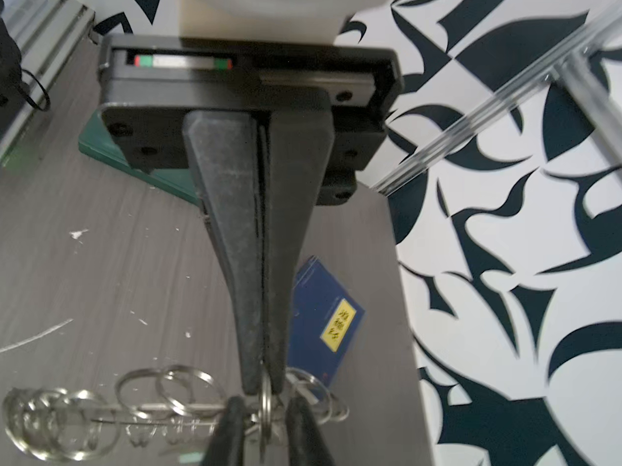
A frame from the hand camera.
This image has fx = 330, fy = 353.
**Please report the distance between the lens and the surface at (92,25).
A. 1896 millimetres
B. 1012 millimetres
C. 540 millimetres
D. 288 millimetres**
C. 540 millimetres

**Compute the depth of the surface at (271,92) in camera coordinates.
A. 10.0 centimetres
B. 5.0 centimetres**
A. 10.0 centimetres

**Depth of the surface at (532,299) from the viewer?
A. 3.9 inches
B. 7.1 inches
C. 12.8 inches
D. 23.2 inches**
D. 23.2 inches

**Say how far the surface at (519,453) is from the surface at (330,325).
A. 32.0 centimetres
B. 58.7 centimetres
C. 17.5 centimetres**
A. 32.0 centimetres

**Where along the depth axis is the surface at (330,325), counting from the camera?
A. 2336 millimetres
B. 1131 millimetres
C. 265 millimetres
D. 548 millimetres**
D. 548 millimetres

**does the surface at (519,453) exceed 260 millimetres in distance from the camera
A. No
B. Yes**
B. Yes

